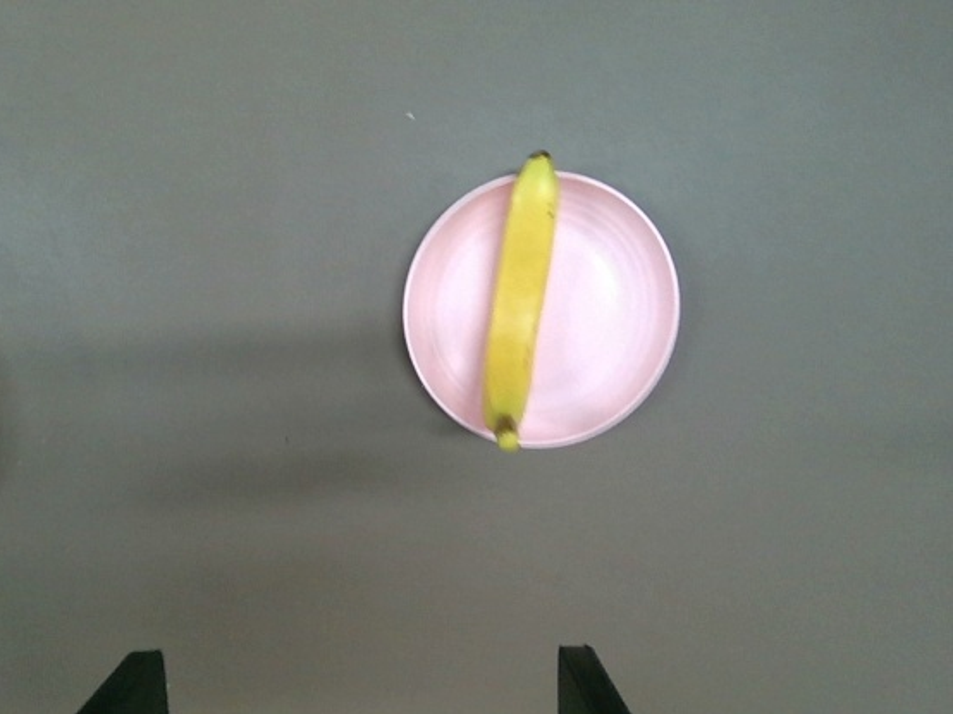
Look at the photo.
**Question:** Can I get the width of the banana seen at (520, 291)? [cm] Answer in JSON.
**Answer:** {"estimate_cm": 3.6}

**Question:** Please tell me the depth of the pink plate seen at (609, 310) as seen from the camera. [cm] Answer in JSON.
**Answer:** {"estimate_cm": 48.6}

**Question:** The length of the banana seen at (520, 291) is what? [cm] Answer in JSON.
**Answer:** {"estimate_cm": 20.4}

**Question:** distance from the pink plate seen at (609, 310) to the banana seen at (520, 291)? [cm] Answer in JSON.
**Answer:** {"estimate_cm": 7.5}

